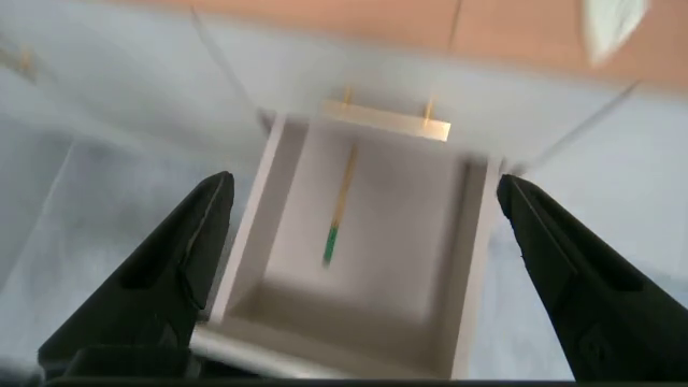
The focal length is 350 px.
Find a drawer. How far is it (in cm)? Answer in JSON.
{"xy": [367, 317], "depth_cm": 58.7}
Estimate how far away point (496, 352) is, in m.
0.880
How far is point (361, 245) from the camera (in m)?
0.606
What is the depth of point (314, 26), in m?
0.274
